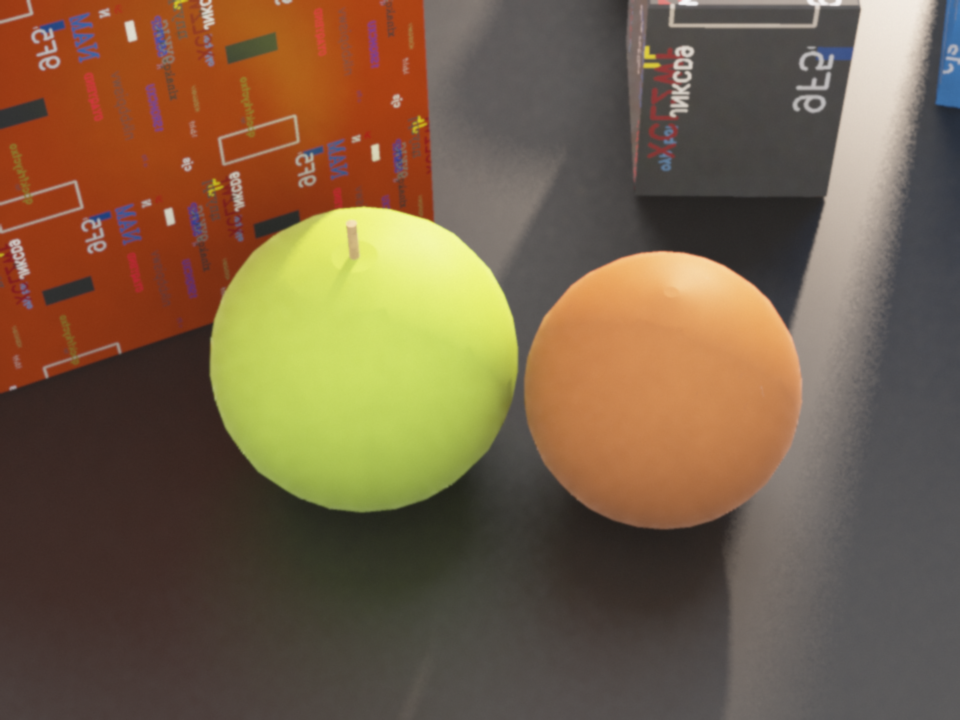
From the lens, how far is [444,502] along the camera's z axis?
1.354ft

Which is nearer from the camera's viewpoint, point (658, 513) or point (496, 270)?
point (658, 513)

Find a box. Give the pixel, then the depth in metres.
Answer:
(737, 94), 0.462 metres

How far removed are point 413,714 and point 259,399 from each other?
80 mm

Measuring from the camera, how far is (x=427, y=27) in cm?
55.3

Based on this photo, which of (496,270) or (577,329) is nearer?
(577,329)

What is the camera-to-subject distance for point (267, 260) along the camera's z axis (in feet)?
1.252

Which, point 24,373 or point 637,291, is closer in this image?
point 637,291

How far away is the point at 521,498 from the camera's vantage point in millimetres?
413

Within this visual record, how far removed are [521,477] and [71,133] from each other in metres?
0.141

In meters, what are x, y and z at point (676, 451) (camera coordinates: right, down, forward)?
(0.044, 0.020, 0.362)

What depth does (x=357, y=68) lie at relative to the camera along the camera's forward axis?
0.419 meters

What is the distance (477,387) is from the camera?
37.6cm

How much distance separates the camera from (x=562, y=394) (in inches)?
14.61

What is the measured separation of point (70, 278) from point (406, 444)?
0.369ft

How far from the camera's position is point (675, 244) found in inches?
18.78

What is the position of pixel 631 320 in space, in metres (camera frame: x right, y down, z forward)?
(0.034, -0.009, 0.365)

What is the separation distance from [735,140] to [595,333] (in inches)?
5.14
